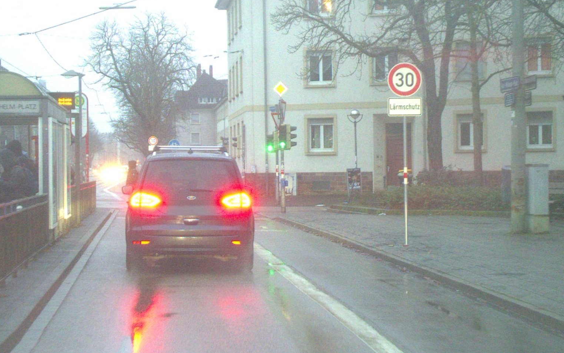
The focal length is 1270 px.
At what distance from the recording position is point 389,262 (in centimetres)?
2252

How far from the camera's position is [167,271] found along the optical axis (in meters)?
17.5

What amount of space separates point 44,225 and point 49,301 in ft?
17.6

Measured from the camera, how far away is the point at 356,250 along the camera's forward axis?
22.6 meters

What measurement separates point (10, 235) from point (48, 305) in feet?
4.74

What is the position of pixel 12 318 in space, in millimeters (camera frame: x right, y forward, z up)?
(-2497, 11762, -1303)

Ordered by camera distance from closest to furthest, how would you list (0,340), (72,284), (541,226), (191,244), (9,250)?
(0,340)
(9,250)
(72,284)
(191,244)
(541,226)

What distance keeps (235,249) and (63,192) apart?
5112mm

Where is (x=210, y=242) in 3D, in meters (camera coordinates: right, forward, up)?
(-0.97, 17.23, -0.89)

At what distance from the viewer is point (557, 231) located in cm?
2416

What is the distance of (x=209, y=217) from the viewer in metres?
17.3

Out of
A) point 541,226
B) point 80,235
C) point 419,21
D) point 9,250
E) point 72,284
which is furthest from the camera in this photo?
point 419,21

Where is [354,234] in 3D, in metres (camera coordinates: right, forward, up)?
(1.48, 26.06, -1.18)

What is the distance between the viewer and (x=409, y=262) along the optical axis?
64.8 feet

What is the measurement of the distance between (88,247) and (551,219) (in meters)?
8.76

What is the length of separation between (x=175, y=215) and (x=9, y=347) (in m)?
7.21

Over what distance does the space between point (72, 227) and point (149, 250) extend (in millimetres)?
7804

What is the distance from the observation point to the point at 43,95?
21256 millimetres

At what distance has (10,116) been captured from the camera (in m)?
22.5

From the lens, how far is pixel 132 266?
1786 cm

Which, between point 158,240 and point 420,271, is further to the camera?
point 420,271

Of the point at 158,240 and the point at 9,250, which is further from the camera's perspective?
the point at 158,240

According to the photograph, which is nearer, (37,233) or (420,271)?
(37,233)
